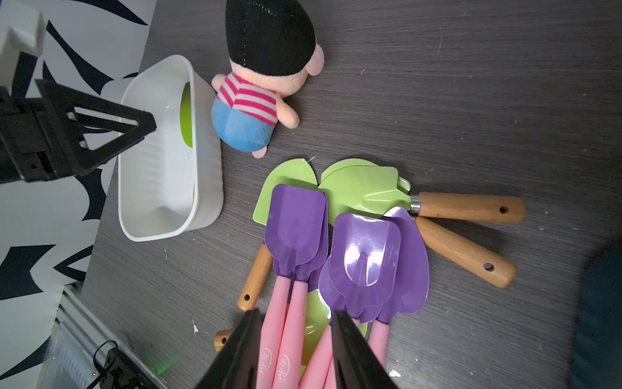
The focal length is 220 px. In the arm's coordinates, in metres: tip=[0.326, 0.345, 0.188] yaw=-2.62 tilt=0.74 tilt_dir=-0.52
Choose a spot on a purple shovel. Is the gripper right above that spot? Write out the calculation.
Purple shovel: pixel (409, 296)
Where the gripper would land: (360, 270)
Gap right in the image ≈ 0.044 m
Gap up in the image ≈ -0.022 m
Image right, in the arm's axes = (cos(yaw), sin(yaw)) = (cos(-2.62), sin(-2.62)) = (-0.867, -0.498)
Image up, in the arm's axes = (-sin(yaw), cos(yaw)) = (0.498, -0.867)
Move = gap right × image right + gap up × image up = 0.044 × (-0.867, -0.498) + (-0.022) × (0.498, -0.867) = (-0.049, -0.003) m
New position = tip + move = (0.326, 0.345) + (-0.049, -0.003) = (0.277, 0.342) m
Distance to move = √((-0.049)² + (-0.003)²) = 0.049 m
Lined up (within 0.02 m)? 0.049 ≥ 0.02, so no
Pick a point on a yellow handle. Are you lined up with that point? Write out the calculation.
Yellow handle: pixel (476, 258)
Where the gripper would land: (360, 270)
Gap right in the image ≈ 0.097 m
Gap up in the image ≈ 0.016 m
Image right, in the arm's axes = (cos(yaw), sin(yaw)) = (cos(-2.62), sin(-2.62)) = (-0.867, -0.498)
Image up, in the arm's axes = (-sin(yaw), cos(yaw)) = (0.498, -0.867)
Move = gap right × image right + gap up × image up = 0.097 × (-0.867, -0.498) + 0.016 × (0.498, -0.867) = (-0.076, -0.062) m
New position = tip + move = (0.326, 0.345) + (-0.076, -0.062) = (0.250, 0.283) m
Distance to move = √((-0.076)² + (-0.062)²) = 0.098 m
Lined up (within 0.02 m)? 0.098 ≥ 0.02, so no
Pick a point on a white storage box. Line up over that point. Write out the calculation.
White storage box: pixel (169, 173)
Where the gripper would land: (360, 270)
Gap right in the image ≈ -0.332 m
Gap up in the image ≈ 0.133 m
Image right, in the arm's axes = (cos(yaw), sin(yaw)) = (cos(-2.62), sin(-2.62)) = (-0.867, -0.498)
Image up, in the arm's axes = (-sin(yaw), cos(yaw)) = (0.498, -0.867)
Move = gap right × image right + gap up × image up = -0.332 × (-0.867, -0.498) + 0.133 × (0.498, -0.867) = (0.354, 0.050) m
New position = tip + move = (0.326, 0.345) + (0.354, 0.050) = (0.680, 0.395) m
Distance to move = √(0.354² + 0.050²) = 0.358 m
Lined up before the move (within 0.02 m)? 0.358 ≥ 0.02, so no
